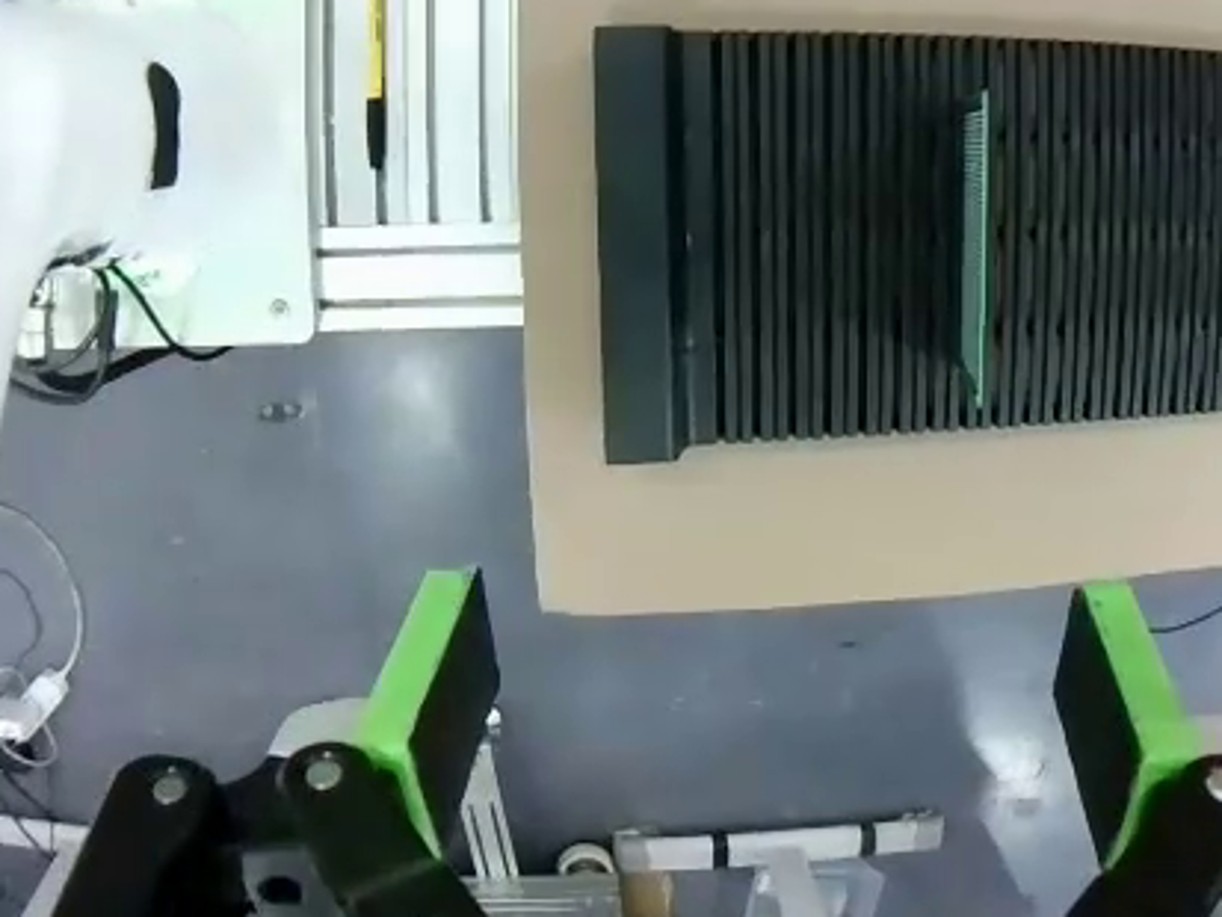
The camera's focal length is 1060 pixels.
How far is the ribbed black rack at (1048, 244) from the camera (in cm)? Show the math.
True size ≈ 17.5 cm
Opposite edges: (1048, 42), (1048, 421)
Size in pixels = 421 - 42 = 379 px
Depth = focal length × true size / size in pixels = 1060 × 17.5 / 379 = 48.9 cm
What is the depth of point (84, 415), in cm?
128.0
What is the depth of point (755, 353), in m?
0.455
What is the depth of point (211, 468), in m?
1.320
